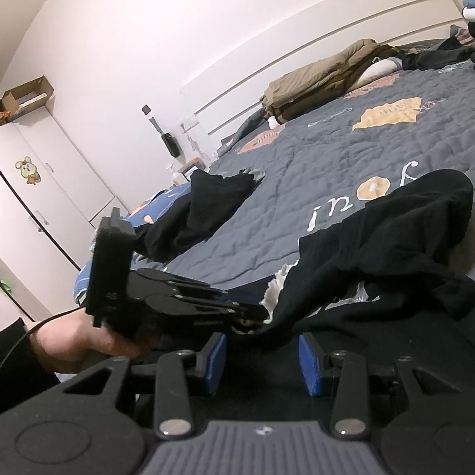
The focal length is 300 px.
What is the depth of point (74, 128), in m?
1.971
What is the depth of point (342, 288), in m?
0.284
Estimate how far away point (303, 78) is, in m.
1.153
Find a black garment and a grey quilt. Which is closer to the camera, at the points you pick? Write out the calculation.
Black garment: at (196, 216), depth ≈ 65.8 cm
Grey quilt: at (470, 129), depth ≈ 38.5 cm
Depths: 38.5 < 65.8
Answer: grey quilt
